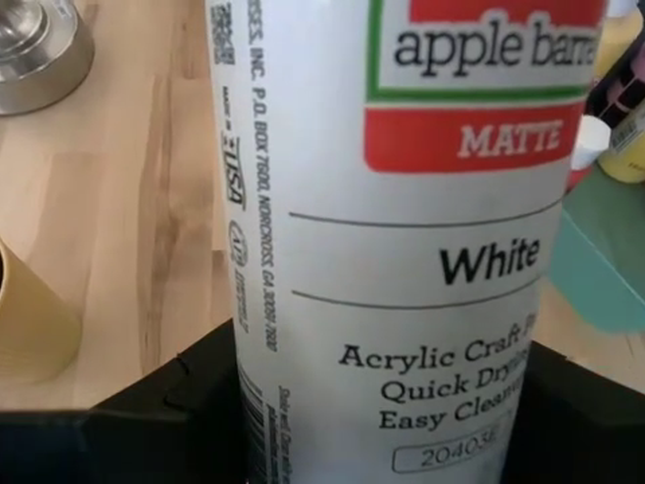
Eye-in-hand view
Query: If I'm looking through this camera, how far away is the spot at column 6, row 359? Give it in cm.
Result: 22.0 centimeters
Query: If I'm looking through this camera, how far away is the spot at column 46, row 416? Give it in cm.
Result: 3.6 centimeters
Query: If I'm looking through this camera, how far away is the spot at column 129, row 321? Give it in cm.
Result: 30.1 centimeters
Query: If I'm looking through this camera, how far away is the spot at column 286, row 420? Give it in cm.
Result: 6.4 centimeters
